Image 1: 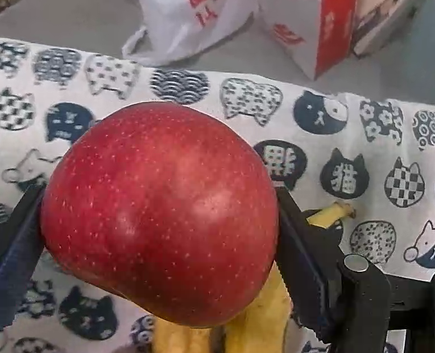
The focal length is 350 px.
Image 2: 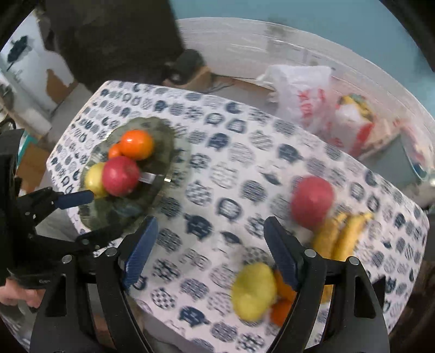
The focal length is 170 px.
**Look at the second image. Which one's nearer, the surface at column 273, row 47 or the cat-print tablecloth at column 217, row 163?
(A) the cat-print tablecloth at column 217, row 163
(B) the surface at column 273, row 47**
A

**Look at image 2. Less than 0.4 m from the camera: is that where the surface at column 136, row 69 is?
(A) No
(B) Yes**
A

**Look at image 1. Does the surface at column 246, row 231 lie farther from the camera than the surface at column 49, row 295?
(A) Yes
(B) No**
B

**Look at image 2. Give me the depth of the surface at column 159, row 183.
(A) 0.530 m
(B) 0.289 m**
B

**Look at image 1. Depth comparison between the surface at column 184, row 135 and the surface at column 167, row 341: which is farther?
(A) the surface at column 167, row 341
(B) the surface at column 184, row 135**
A

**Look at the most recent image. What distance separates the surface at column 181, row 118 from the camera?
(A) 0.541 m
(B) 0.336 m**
B

